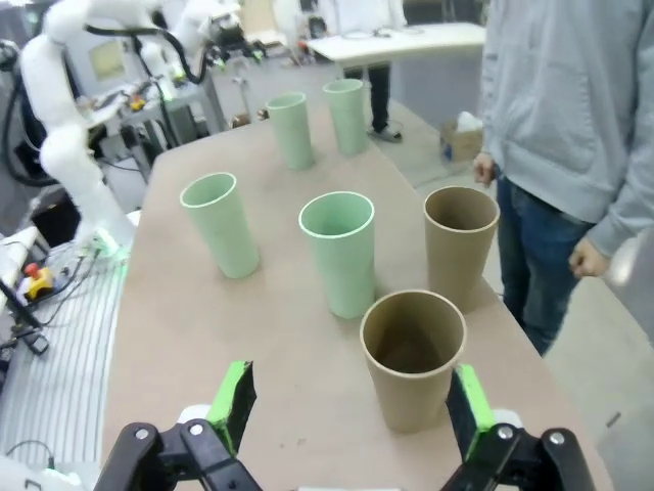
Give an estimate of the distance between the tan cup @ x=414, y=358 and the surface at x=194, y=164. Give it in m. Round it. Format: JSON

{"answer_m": 0.95}

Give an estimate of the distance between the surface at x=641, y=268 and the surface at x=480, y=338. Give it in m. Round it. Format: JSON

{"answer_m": 1.53}

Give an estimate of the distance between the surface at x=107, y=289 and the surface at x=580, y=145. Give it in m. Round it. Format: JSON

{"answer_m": 1.16}

